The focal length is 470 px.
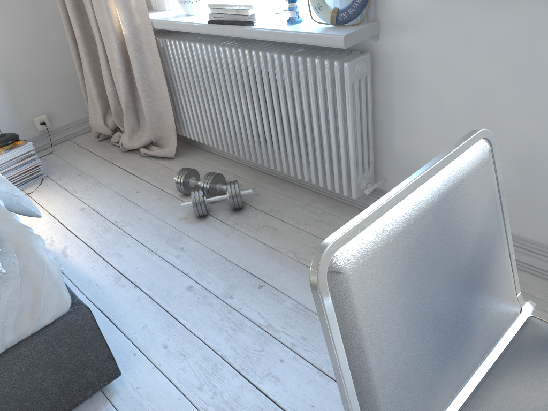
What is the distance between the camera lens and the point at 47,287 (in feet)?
3.85

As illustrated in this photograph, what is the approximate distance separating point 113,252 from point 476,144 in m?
1.65

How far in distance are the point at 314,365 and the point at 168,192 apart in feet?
4.31

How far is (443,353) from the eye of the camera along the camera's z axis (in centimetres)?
70

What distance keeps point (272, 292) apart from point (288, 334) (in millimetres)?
206

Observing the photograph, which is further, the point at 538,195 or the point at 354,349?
the point at 538,195

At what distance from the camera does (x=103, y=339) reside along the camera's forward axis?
4.31 feet

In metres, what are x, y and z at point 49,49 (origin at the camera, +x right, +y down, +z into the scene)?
(-1.42, -1.04, 3.00)

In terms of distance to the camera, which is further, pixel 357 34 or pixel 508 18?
pixel 357 34

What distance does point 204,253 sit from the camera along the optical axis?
191 cm

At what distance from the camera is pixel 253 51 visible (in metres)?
1.91

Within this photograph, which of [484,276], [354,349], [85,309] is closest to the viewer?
[354,349]

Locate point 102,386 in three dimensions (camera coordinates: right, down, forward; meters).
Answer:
(-0.49, 0.49, 1.36)

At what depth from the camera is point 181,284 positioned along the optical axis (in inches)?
69.4

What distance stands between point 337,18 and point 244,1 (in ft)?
1.52

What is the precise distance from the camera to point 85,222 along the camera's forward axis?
2249 millimetres

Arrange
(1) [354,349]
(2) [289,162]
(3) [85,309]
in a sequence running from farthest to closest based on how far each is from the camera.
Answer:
(2) [289,162] > (3) [85,309] > (1) [354,349]

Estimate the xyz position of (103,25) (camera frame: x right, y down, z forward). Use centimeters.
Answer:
(-89, -98, 247)

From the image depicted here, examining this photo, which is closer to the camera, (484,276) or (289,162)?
(484,276)

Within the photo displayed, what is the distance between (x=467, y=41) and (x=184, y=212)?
1364 millimetres

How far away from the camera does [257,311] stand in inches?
62.7

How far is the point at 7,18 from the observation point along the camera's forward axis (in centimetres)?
279

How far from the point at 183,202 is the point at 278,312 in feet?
3.04
